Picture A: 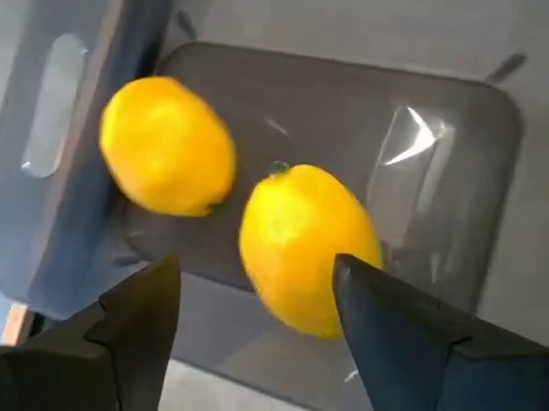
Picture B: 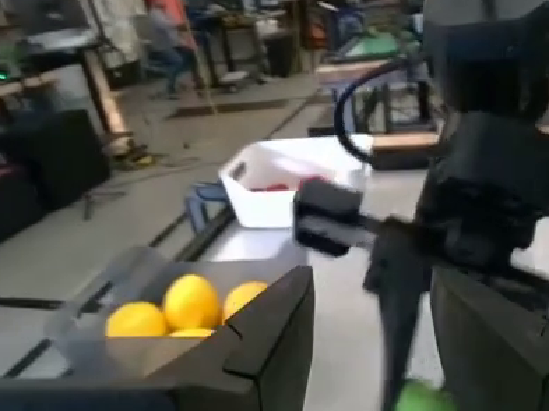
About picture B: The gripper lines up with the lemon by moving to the left.
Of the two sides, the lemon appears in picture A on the left.
